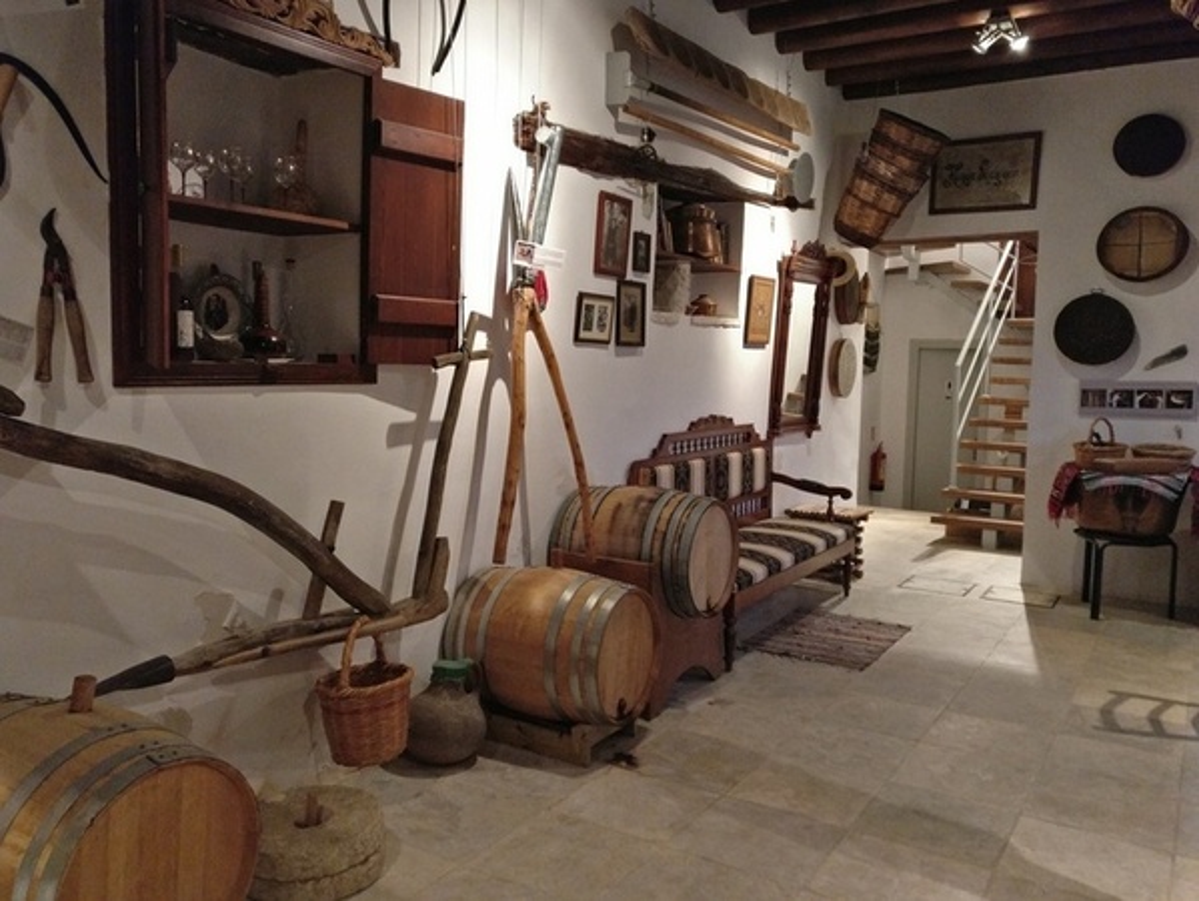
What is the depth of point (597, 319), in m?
4.428
